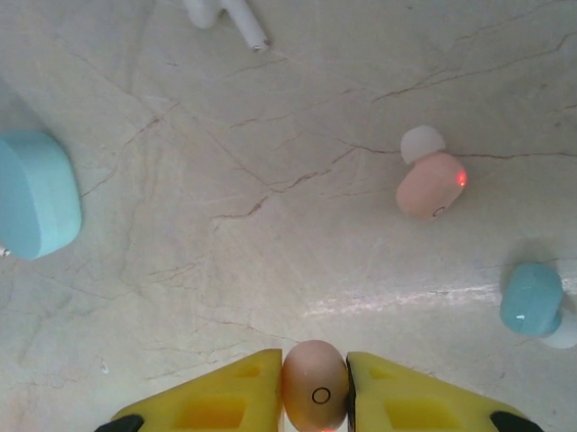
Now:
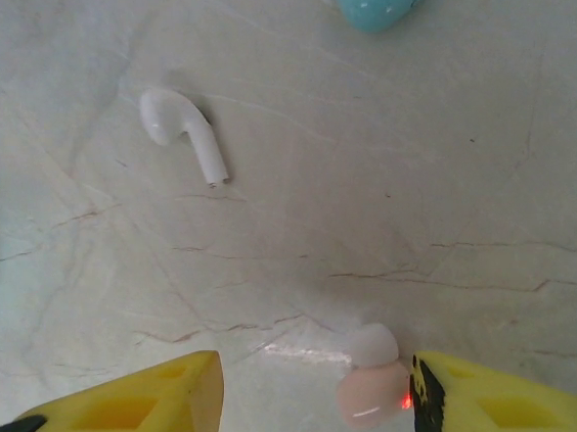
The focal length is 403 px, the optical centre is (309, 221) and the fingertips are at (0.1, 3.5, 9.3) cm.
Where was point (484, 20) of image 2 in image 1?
out of view
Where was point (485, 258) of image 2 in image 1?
[506, 35]
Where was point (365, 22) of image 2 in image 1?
out of view
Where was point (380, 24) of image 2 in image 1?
out of view
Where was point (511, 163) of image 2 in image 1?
out of view
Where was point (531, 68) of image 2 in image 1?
out of view
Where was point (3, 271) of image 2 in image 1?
[88, 203]
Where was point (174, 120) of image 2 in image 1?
out of view
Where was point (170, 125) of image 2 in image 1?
[210, 2]
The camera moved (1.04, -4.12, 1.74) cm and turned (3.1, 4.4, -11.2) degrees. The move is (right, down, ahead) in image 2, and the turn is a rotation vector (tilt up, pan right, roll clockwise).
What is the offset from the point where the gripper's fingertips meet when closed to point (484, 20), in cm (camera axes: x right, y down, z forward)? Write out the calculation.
In image 1: out of view, so can't triangulate
Depth by eye ~ 8.3 cm
Right of the camera = (x - centre x) * depth / focal length = (484 - 309) * 8.3 / 403 = 3.6 cm
Down from the camera = (y - centre y) * depth / focal length = (20 - 221) * 8.3 / 403 = -4.1 cm
From the fingertips = (right, down, depth) - fingertips = (3.6, -4.1, 8.3) - (0.1, 3.5, 9.3) = (3.5, -7.6, -1.0) cm
Would the fingertips close on that exact spot? no
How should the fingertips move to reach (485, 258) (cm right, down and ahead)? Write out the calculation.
In image 1: (506, 35)
Lens distortion: small
With the camera's turn undone = (506, 35) rotated by (-3.1, -4.4, 11.2) degrees = (494, 103)
Disparity in y = 103 - 258 = -155 px
Pixels from centre = 103 - 221 = -118 px
Depth = (focal length * move down - pixels from centre * move ahead) / disparity = (403 * (-4.12) - (-118) * 1.74) / (-155) = (-1660.36 - (-205.32)) / (-155) = -1455.04 / (-155) = 9.4 cm
Right of the camera = (x - centre x) * depth / focal length = (485 - 309) * 9.4 / 403 = 4.1 cm
Down from the camera = (y - centre y) * depth / focal length = (258 - 221) * 9.4 / 403 = 0.9 cm
From the fingertips = (right, down, depth) - fingertips = (4.1, 0.9, 9.4) - (0.1, 3.5, 9.3) = (4.0, -2.6, 0.1) cm
Would the fingertips close on that exact spot? no
